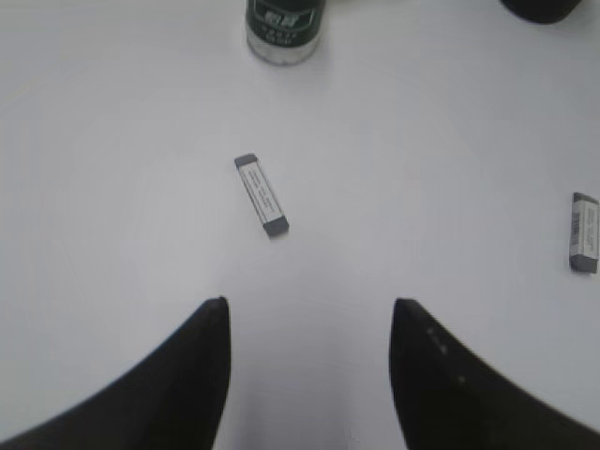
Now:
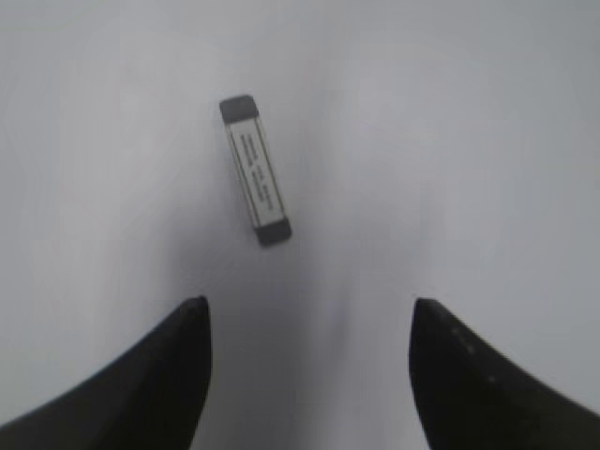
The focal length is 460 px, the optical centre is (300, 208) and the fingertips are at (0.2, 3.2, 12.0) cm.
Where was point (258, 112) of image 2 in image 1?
[258, 159]
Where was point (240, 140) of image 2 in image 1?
[249, 174]
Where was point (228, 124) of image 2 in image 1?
[239, 167]
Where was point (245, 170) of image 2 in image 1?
[253, 190]
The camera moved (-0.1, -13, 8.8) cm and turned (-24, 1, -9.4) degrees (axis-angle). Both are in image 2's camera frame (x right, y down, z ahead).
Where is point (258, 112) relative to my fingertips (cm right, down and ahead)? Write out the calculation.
Match in image 1: (258, 159)
Lens distortion: small
With the camera's turn undone = (258, 159) rotated by (24, -1, 9.4) degrees = (270, -66)
Parallax in y = -66 - 112 = -178 px
Pixels from centre = -66 - 208 = -274 px
Depth = (focal length * move down - pixels from centre * move ahead) / parallax = (460 * (-13) - (-274) * 8.8) / (-178) = (-5980 - (-2411.2)) / (-178) = -3568.8 / (-178) = 20.0 cm
Right of the camera = (x - centre x) * depth / focal length = (258 - 300) * 20.0 / 460 = -1.8 cm
Down from the camera = (y - centre y) * depth / focal length = (112 - 208) * 20.0 / 460 = -4.2 cm
Offset = (right, down, depth) - fingertips = (-1.8, -4.2, 20.0) - (0.2, 3.2, 12.0) = (-2.0, -7.4, 8.0) cm
Is that point where the fingertips would close? no
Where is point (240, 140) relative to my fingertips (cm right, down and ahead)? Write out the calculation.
Match in image 1: (249, 174)
Lens distortion: small
With the camera's turn undone = (249, 174) rotated by (24, -1, 9.4) degrees = (258, -49)
Parallax in y = -49 - 140 = -189 px
Pixels from centre = -49 - 208 = -257 px
Depth = (focal length * move down - pixels from centre * move ahead) / parallax = (460 * (-13) - (-257) * 8.8) / (-189) = (-5980 - (-2261.6)) / (-189) = -3718.4 / (-189) = 19.7 cm
Right of the camera = (x - centre x) * depth / focal length = (240 - 300) * 19.7 / 460 = -2.6 cm
Down from the camera = (y - centre y) * depth / focal length = (140 - 208) * 19.7 / 460 = -2.9 cm
Offset = (right, down, depth) - fingertips = (-2.6, -2.9, 19.7) - (0.2, 3.2, 12.0) = (-2.8, -6.1, 7.7) cm
Is that point where the fingertips would close? no
